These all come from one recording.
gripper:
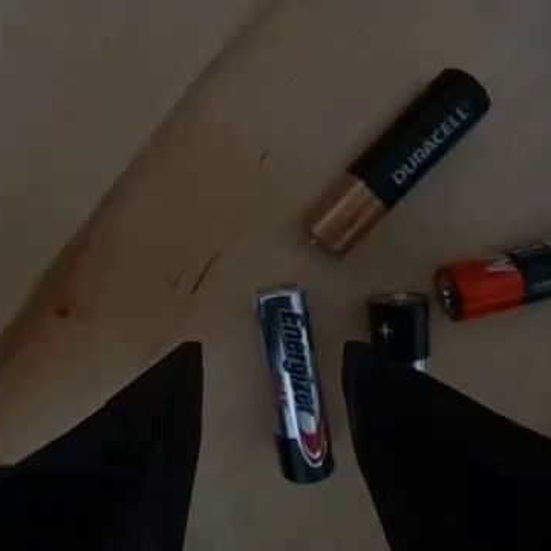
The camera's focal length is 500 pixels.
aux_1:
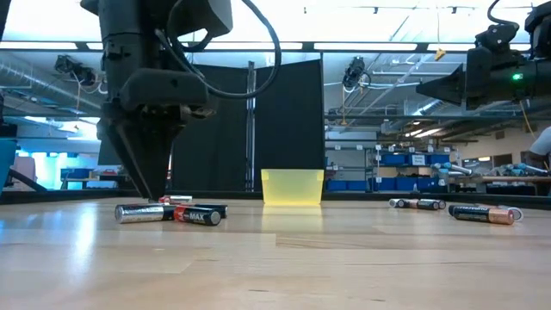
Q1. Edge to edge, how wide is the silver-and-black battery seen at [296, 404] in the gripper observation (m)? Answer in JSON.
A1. {"result_m": 0.011}

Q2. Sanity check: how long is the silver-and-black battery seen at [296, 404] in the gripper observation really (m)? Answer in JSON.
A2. {"result_m": 0.047}

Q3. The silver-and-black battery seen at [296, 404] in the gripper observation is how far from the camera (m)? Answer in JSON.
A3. {"result_m": 0.116}

